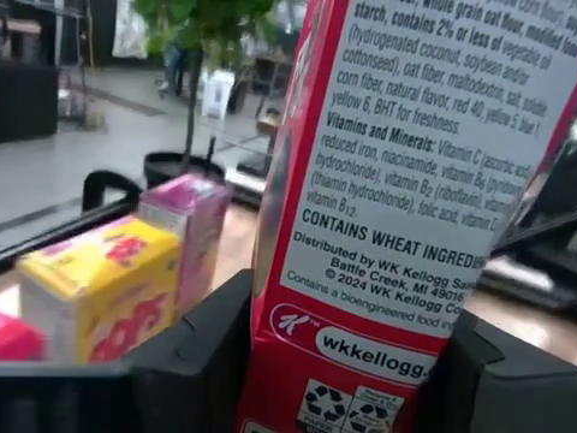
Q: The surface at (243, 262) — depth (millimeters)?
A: 414 mm
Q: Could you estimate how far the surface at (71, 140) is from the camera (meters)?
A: 3.044 m
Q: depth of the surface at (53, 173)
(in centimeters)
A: 247.2 cm
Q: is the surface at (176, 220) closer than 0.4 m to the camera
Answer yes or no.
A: Yes
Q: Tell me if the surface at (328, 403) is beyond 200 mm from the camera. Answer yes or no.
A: No
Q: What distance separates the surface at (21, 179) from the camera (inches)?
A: 90.0 in
